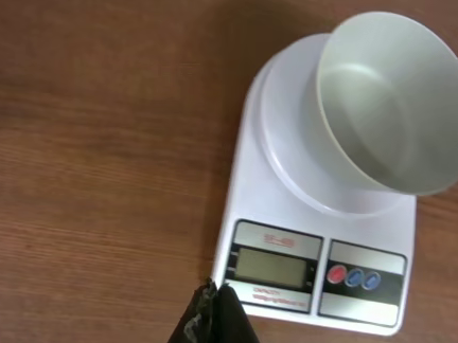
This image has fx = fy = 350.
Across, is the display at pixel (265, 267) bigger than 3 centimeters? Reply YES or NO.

NO

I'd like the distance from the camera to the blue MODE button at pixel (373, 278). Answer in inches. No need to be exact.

around 10 inches

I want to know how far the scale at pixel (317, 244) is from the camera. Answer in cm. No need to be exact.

around 25 centimeters

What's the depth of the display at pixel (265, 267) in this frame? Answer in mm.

around 239 millimeters

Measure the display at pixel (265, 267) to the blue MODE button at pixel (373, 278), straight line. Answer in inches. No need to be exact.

around 3 inches

